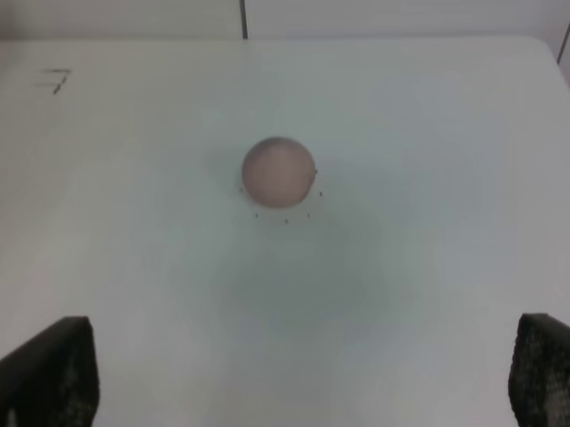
- depth reading for point <499, 22> (inches): 26
- camera-to-point <423, 412> distance (inches): 14
- more distant: point <433, 415> or point <477, 121>: point <477, 121>
- distance camera to point <330, 366> (inches): 15
- spatial distance point <204, 18> to point <499, 22> (inches): 14
- estimated 3D distance, point <330, 366> to point <98, 144> (inches): 12
- point <98, 144> or point <204, 18> nearer camera: point <98, 144>
